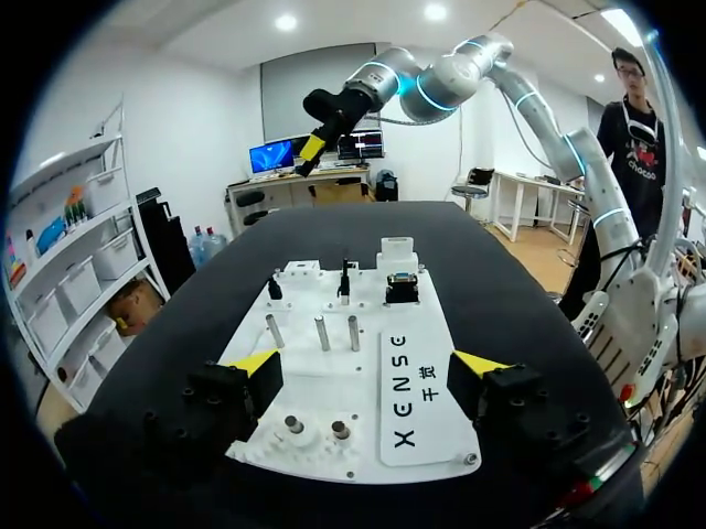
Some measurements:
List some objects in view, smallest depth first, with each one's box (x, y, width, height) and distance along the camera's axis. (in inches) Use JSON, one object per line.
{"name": "white assembly board", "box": [220, 253, 261, 231], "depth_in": 6.8}
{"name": "metal peg", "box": [347, 315, 13, 37], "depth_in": 7.8}
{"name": "metal peg", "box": [314, 315, 16, 37], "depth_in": 7.9}
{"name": "large water bottle", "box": [189, 226, 17, 43], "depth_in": 65.5}
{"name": "large water bottle", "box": [203, 227, 24, 33], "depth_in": 66.5}
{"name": "white desk", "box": [492, 172, 93, 70], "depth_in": 78.1}
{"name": "black office chair", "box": [451, 168, 43, 46], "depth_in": 80.1}
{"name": "computer monitor", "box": [249, 140, 46, 34], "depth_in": 105.1}
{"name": "computer monitor", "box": [338, 130, 46, 30], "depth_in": 106.0}

